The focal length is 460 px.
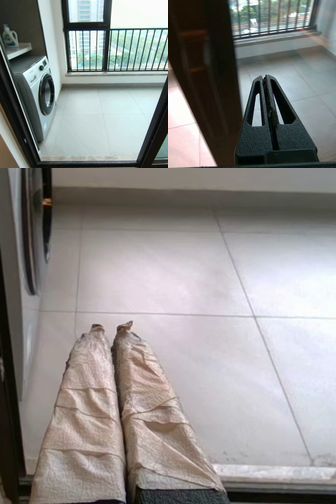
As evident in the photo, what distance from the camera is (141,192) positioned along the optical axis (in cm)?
209.9

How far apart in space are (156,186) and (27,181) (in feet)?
4.081

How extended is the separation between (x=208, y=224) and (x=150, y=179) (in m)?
0.322

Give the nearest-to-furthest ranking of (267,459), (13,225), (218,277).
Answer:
(13,225), (267,459), (218,277)

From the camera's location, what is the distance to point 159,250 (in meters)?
1.860

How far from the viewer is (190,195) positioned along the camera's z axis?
84.56 inches

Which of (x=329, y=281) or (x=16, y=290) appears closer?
(x=16, y=290)

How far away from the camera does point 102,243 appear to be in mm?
1858

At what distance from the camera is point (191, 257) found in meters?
1.847

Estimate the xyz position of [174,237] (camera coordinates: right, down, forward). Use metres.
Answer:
(0.013, -0.395, 1.941)

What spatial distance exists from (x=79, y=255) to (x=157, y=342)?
1.800 ft

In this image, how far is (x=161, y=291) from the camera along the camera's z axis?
166.7 centimetres

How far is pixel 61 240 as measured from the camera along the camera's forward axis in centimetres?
185.2

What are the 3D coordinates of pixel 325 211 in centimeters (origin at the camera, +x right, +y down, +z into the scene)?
(65.2, -53.0, 221.0)

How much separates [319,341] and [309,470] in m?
0.521

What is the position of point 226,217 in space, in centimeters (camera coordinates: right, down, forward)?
(23.5, -50.6, 211.3)

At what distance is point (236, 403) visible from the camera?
1.325 metres

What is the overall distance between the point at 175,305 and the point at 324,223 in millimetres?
878

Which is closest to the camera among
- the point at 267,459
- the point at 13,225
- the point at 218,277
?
the point at 13,225

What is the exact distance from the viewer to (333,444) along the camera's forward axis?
1267 millimetres

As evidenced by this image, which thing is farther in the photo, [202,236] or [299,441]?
[202,236]

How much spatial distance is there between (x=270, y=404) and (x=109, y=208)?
118.4 centimetres
